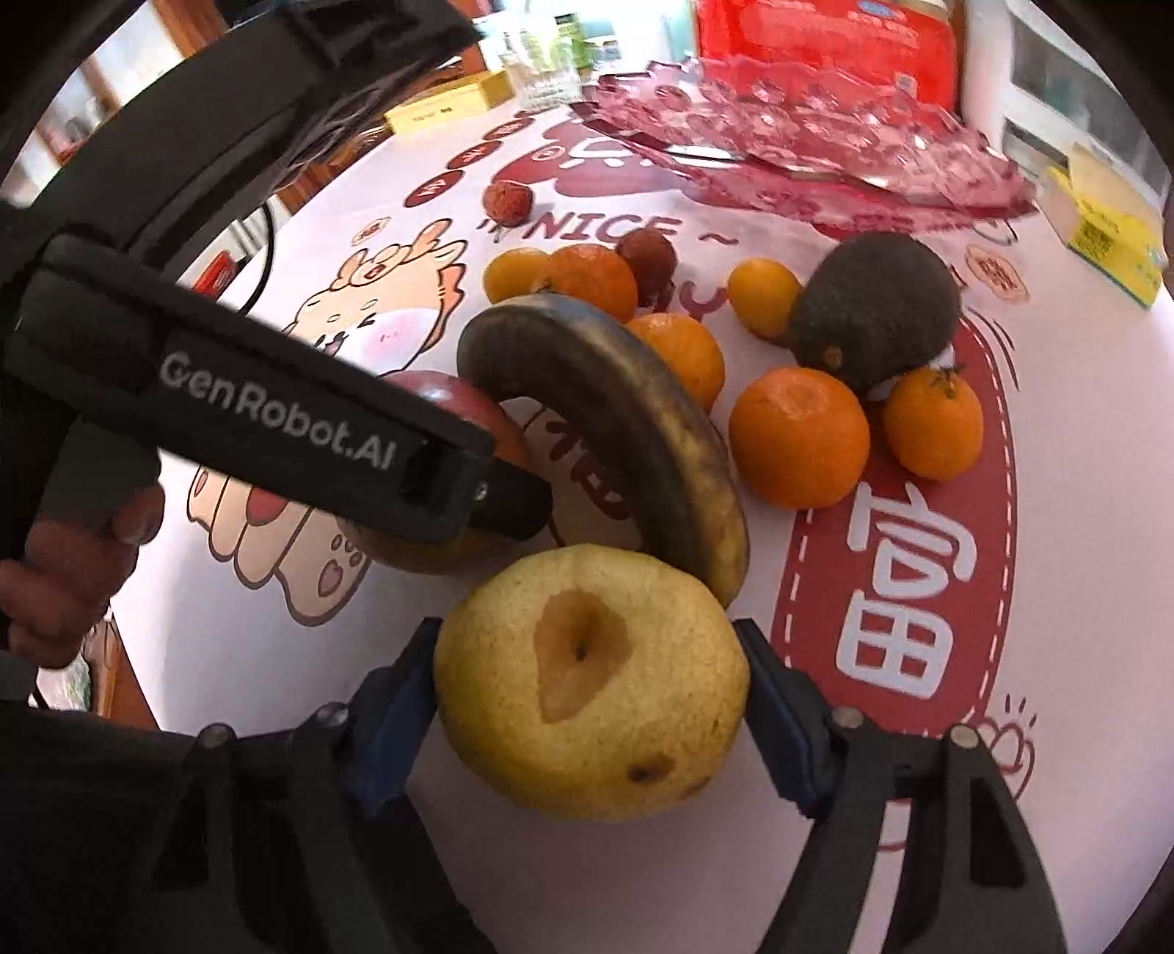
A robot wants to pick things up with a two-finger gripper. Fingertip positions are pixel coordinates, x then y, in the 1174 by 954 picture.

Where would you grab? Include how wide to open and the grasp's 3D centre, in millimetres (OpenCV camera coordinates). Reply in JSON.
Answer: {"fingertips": [[699, 421], [879, 500]], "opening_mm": 68, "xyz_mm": [67, -15, 138]}

